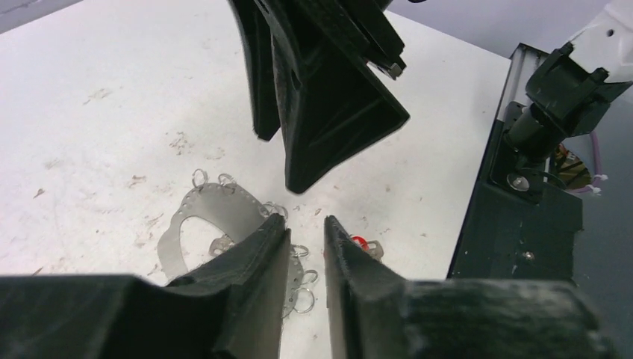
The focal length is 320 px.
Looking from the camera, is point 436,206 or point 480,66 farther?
point 480,66

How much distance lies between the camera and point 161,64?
0.48 metres

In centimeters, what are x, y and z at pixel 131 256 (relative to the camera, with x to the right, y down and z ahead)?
(-18.1, 7.1, 31.5)

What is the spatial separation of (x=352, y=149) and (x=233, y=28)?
1.602 ft

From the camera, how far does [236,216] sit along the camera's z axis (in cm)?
35.5

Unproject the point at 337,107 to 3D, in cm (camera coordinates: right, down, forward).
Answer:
(1.1, -3.8, 16.2)

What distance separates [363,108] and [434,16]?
0.66 meters

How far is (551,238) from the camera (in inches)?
15.41

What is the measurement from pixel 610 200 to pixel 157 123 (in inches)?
24.47

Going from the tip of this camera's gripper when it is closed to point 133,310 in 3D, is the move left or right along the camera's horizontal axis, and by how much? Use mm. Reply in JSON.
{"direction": "left", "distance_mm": 16}

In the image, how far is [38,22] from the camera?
1.640 ft

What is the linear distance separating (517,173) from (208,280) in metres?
0.48

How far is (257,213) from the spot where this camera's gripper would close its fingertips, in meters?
0.22

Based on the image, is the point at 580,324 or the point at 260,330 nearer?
the point at 580,324

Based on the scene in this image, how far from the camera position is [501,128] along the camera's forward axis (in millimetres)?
499

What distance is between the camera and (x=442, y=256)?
36.1 centimetres

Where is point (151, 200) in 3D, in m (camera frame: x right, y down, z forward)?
(-0.179, 0.018, 0.353)

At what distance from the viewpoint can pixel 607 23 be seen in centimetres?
32.5

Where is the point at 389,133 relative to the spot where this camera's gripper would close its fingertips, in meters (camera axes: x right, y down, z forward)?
(0.045, -0.043, 0.022)

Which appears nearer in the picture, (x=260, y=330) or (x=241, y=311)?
(x=241, y=311)

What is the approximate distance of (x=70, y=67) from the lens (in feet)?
1.49

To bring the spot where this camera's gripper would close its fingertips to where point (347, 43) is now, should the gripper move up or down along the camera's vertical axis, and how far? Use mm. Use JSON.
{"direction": "up", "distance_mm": 73}

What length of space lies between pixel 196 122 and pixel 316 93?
1.056ft

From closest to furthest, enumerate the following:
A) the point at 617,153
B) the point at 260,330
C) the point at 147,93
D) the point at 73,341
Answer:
the point at 73,341, the point at 260,330, the point at 147,93, the point at 617,153

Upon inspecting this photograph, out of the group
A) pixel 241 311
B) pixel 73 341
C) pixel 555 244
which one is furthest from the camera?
pixel 555 244

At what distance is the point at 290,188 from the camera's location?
0.19 m

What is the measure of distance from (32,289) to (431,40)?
2.333 ft
